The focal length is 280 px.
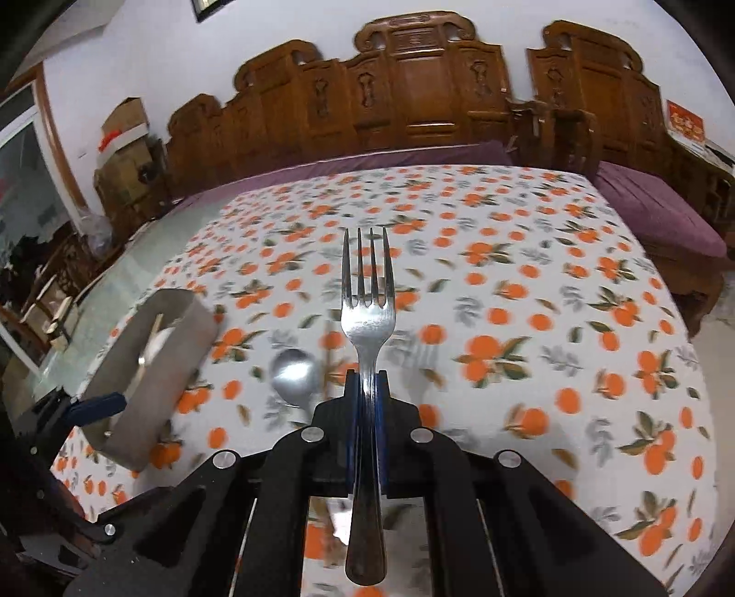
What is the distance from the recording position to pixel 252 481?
6.4cm

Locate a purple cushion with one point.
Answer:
[657, 206]

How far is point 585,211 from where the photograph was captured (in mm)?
315

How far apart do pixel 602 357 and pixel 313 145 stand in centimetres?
136.0

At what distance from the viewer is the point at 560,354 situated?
18.7 cm

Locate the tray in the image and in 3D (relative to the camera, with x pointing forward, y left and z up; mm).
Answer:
(156, 391), at (209, 200, -78)

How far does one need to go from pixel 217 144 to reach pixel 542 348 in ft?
5.941

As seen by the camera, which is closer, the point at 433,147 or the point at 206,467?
the point at 206,467

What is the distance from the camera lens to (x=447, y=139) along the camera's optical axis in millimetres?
964

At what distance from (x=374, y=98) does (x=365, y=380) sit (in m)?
1.255

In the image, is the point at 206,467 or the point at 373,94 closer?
the point at 206,467

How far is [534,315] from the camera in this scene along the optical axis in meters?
0.219

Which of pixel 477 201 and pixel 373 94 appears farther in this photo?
pixel 373 94

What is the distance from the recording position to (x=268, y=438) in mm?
194

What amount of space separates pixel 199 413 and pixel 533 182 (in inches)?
23.12

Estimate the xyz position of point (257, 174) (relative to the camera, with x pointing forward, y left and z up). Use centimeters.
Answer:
(133.3, 58.5, 73.4)

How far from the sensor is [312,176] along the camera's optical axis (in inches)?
39.64

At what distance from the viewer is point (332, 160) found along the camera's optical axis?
3.612 feet

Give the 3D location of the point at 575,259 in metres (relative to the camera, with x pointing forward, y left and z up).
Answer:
(0.254, -0.239, 0.058)

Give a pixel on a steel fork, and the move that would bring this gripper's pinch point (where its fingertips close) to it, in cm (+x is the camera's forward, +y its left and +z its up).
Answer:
[368,324], offset (0.5, 0.0, 2.9)
